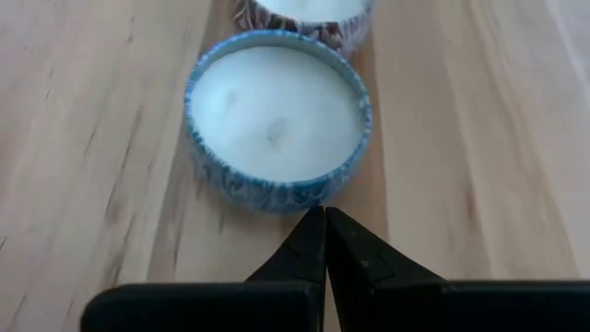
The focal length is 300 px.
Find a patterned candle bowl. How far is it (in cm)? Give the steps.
Location: (269, 196)
Opposite edges: (186, 121), (371, 121)
Apparent span = 371 − 186 = 185 px
Physical span ≈ 6.3 cm
Distance = focal length × physical span / apparent span = 300 × 6.3 / 185 = 10.2 cm
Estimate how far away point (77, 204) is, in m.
0.110
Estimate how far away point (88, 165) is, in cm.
11.6
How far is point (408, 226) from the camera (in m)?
0.130
